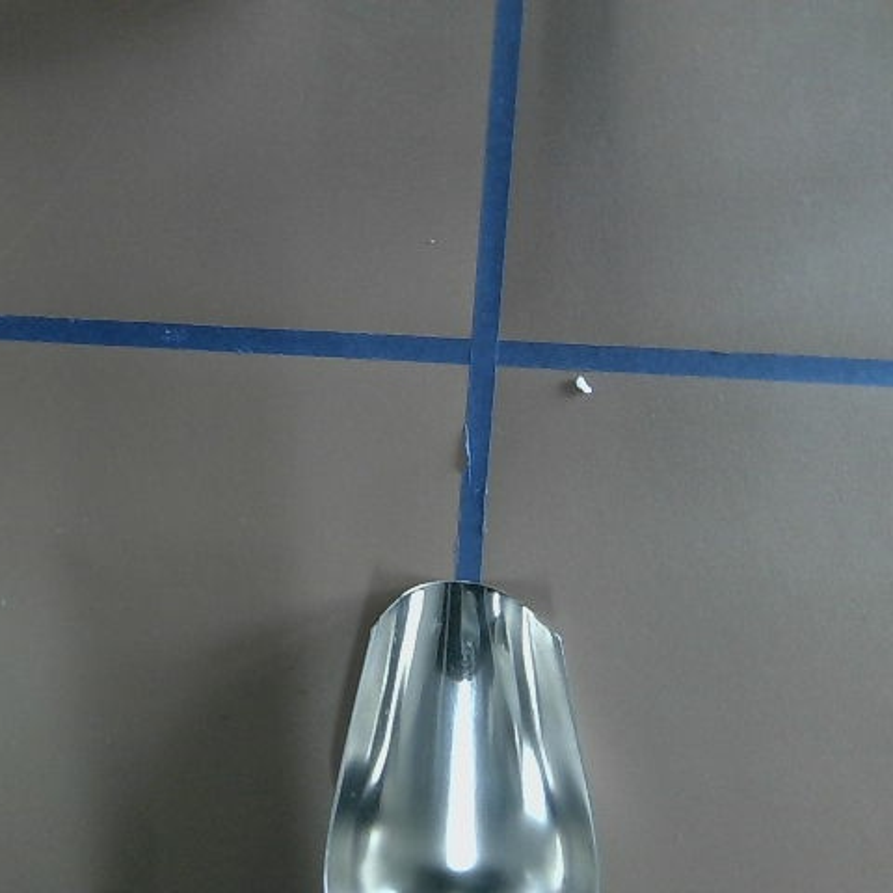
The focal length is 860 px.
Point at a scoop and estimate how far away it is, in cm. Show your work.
Location: (462, 789)
Edge pixels: (346, 737), (575, 737)
Apparent size = 575 - 346 = 229 px
Actual size ~ 8.6 cm
Depth = focal length * actual size / apparent size = 860 * 8.6 / 229 = 32.3 cm
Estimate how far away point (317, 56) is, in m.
0.330
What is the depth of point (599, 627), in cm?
33.8
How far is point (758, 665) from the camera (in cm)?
33.5
